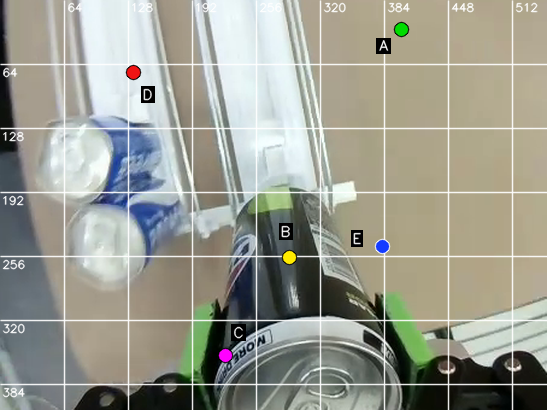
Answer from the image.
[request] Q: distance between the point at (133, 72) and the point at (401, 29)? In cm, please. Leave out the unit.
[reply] 24.5
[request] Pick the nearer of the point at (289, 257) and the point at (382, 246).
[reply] point at (289, 257)
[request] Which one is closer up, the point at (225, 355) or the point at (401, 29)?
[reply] point at (225, 355)
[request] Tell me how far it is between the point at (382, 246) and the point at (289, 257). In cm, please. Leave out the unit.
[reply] 27.1
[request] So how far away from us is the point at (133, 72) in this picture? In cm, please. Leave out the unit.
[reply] 35.7
